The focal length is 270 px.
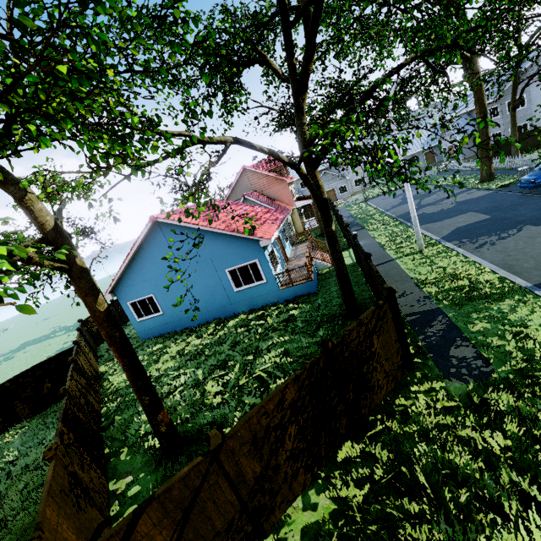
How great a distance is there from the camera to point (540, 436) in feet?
16.4

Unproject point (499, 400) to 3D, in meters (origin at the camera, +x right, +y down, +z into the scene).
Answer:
(4.90, 2.78, 5.80)

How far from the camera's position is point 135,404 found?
11.3m

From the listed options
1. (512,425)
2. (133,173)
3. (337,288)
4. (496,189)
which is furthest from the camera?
(496,189)

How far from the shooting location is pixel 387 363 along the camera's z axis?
7.16m

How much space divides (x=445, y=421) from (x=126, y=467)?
899cm

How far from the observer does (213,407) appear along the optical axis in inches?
367

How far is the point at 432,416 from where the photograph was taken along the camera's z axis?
6.26 metres

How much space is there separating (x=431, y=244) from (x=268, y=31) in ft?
44.4

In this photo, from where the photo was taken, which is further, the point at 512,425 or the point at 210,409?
the point at 210,409

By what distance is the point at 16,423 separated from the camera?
12977mm

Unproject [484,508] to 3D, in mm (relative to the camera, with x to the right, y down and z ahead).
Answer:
(3534, 3924, 4461)

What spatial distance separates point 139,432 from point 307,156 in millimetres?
11256

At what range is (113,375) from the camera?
14.2 m

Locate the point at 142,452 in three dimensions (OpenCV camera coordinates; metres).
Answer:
(-4.09, 5.82, 8.64)

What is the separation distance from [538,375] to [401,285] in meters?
6.46

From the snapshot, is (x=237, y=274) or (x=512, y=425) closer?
(x=512, y=425)

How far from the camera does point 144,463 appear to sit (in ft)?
26.9

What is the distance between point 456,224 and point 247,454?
61.3 ft

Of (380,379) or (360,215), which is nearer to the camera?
(380,379)

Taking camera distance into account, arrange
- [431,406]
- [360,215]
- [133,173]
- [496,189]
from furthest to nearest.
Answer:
[360,215] → [496,189] → [431,406] → [133,173]

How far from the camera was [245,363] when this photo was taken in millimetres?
11438

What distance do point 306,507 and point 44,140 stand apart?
307 inches
